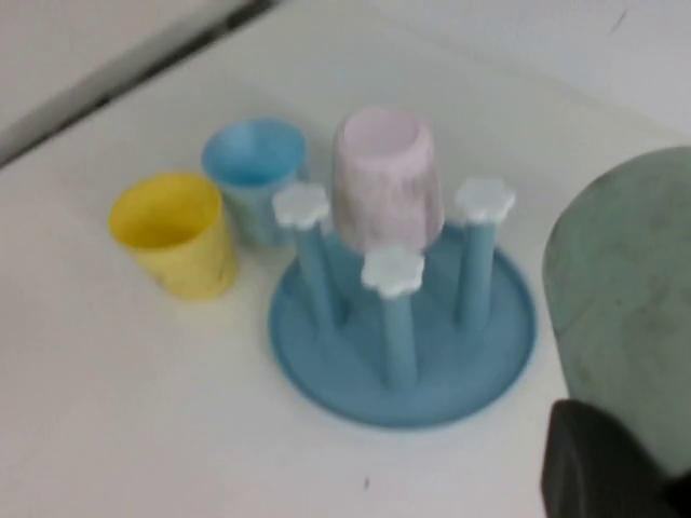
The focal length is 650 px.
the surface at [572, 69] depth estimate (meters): 0.59
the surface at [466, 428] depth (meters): 0.42
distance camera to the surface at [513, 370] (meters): 0.44
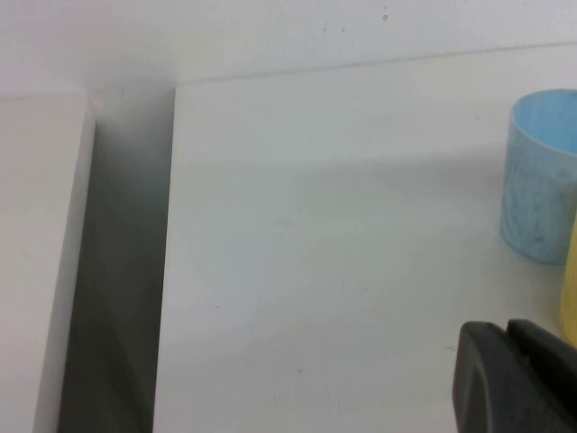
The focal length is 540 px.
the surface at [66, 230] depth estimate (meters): 0.41
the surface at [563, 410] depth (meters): 0.08
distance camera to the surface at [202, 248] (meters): 0.37
